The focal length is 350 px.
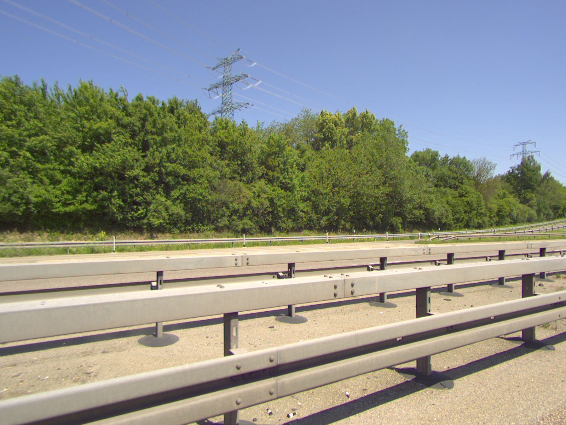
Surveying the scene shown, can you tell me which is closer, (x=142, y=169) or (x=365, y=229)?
(x=142, y=169)

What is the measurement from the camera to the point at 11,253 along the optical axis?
20.5 ft

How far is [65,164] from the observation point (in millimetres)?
24764

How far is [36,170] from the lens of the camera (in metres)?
24.1

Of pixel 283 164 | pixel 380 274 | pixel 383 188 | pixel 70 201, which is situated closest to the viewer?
pixel 380 274

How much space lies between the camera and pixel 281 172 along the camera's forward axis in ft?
128

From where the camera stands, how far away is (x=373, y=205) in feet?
159

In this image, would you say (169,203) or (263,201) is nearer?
(169,203)

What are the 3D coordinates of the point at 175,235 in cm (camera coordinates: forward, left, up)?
(2939, 918, -189)

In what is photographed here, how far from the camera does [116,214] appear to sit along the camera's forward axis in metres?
26.4

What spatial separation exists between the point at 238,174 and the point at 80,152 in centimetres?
1419

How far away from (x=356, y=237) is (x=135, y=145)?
2432 cm

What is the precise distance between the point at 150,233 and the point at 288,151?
19773 millimetres

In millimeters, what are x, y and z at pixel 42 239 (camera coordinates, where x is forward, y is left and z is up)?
(19720, 14125, -1552)

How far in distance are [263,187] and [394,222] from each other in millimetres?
23515

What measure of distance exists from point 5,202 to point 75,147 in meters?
8.22

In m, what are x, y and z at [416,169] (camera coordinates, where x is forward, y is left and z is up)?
(60.36, -22.56, 6.94)

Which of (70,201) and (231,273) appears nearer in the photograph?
(231,273)

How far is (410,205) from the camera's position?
54861mm

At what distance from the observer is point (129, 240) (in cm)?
2312

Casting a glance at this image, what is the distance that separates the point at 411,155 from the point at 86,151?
5871 centimetres

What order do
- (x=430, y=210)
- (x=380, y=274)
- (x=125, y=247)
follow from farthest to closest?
(x=430, y=210) > (x=125, y=247) > (x=380, y=274)

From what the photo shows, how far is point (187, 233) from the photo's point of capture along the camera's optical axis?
99.5 feet
